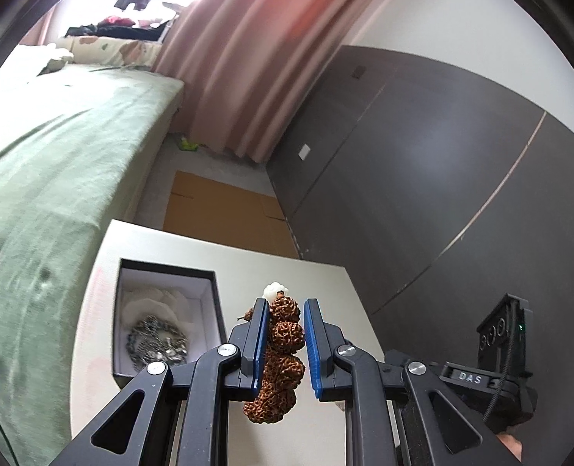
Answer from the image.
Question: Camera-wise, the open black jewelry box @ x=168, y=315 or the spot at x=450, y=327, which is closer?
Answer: The open black jewelry box @ x=168, y=315.

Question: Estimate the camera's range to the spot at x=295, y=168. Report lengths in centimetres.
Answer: 142 cm.

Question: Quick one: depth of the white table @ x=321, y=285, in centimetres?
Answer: 40 cm.

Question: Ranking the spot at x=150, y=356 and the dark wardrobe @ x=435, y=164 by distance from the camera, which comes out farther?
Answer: The dark wardrobe @ x=435, y=164.

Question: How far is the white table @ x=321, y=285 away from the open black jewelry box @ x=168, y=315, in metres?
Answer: 0.27 m.

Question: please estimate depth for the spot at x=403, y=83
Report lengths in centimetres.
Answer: 79 cm.

